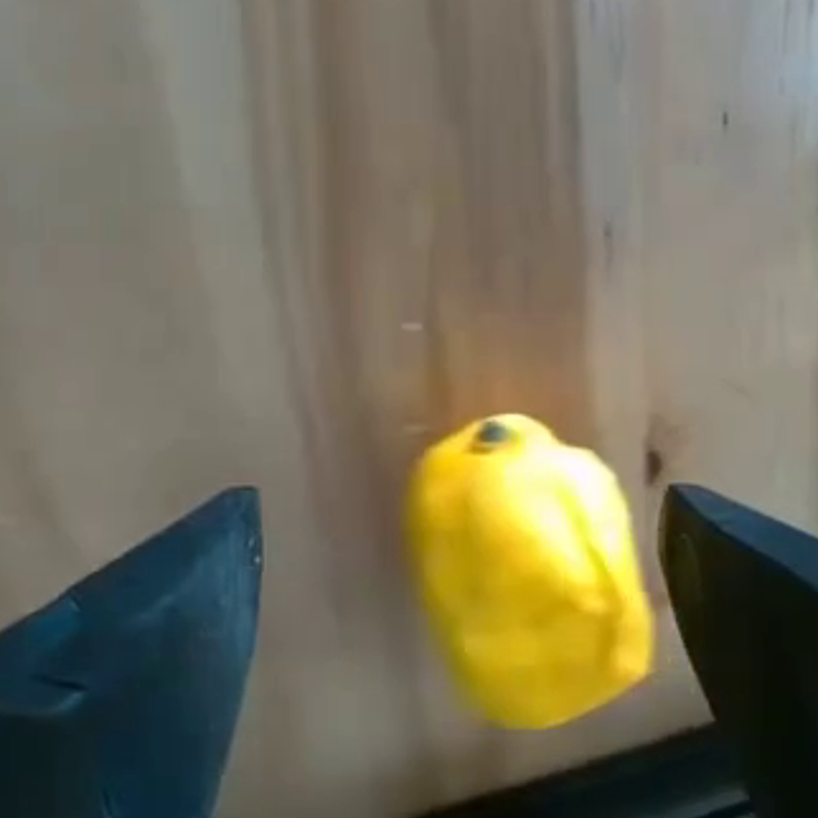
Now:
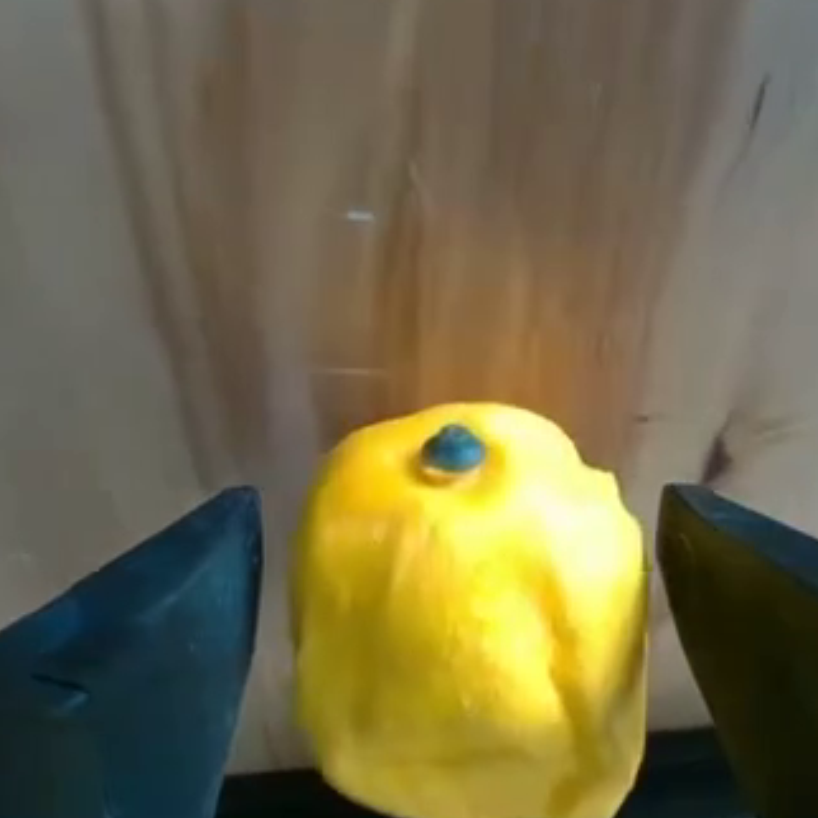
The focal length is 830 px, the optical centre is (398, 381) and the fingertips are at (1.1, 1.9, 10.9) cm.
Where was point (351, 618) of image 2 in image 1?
[455, 540]
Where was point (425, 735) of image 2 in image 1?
[518, 608]
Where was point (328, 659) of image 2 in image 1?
[449, 578]
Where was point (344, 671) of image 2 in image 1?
[459, 572]
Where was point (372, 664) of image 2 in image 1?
[474, 563]
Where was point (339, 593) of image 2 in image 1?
[443, 527]
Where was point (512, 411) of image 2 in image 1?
[519, 416]
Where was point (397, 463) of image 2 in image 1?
[460, 446]
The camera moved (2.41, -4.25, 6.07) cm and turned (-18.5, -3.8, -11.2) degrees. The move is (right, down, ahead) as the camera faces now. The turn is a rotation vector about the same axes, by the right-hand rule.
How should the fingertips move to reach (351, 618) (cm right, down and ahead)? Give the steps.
In image 1: (455, 540)
Lens distortion: small
With the camera's turn undone = (455, 540) rotated by (18.5, 3.8, 11.2) degrees = (504, 285)
Shift in y = 285 − 618 = -333 px
Pixels from centre = 285 − 381 = -96 px
Depth = (focal length × move down − pixels from centre × move ahead) / shift = (830 × (-4.25) − (-96) × 6.07) / (-333) = (-3527.5 − (-582.72)) / (-333) = -2944.78 / (-333) = 8.8 cm
Right of the camera = (x − centre x) × depth / focal length = (351 − 398) × 8.8 / 830 = -0.5 cm
Down from the camera = (y − centre y) × depth / focal length = (618 − 381) × 8.8 / 830 = 2.5 cm
From the fingertips = (right, down, depth) − fingertips = (-0.5, 2.5, 8.8) − (1.1, 1.9, 10.9) = (-1.6, 0.6, -2.1) cm
Would the fingertips close on that exact spot? yes
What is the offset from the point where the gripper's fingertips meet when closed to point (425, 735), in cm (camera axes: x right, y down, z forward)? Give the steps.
In image 1: (518, 608)
Lens distortion: small
With the camera's turn undone = (518, 608) rotated by (18.5, 3.8, 11.2) degrees = (550, 361)
Shift in y = 361 − 735 = -374 px
Pixels from centre = 361 − 381 = -20 px
Depth = (focal length × move down − pixels from centre × move ahead) / shift = (830 × (-4.25) − (-20) × 6.07) / (-374) = (-3527.5 − (-121.4)) / (-374) = -3406.1 / (-374) = 9.1 cm
Right of the camera = (x − centre x) × depth / focal length = (425 − 398) × 9.1 / 830 = 0.3 cm
Down from the camera = (y − centre y) × depth / focal length = (735 − 381) × 9.1 / 830 = 3.9 cm
From the fingertips = (right, down, depth) − fingertips = (0.3, 3.9, 9.1) − (1.1, 1.9, 10.9) = (-0.8, 2.0, -1.8) cm
Would the fingertips close on that exact spot? maybe
